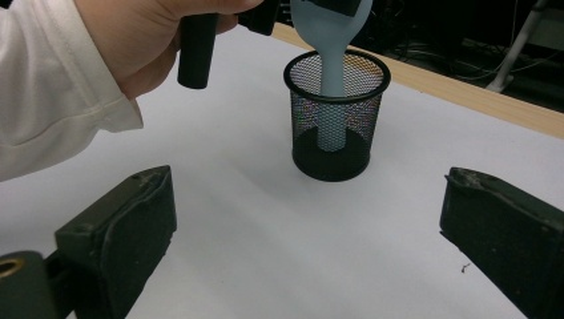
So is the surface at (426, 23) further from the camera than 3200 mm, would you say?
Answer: Nope.
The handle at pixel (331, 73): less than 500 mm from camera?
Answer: Yep.
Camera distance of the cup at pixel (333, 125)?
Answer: 237 mm.
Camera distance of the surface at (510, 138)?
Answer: 314 mm.
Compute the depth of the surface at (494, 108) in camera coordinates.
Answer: 387 mm.
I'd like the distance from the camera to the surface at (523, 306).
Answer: 65 mm.
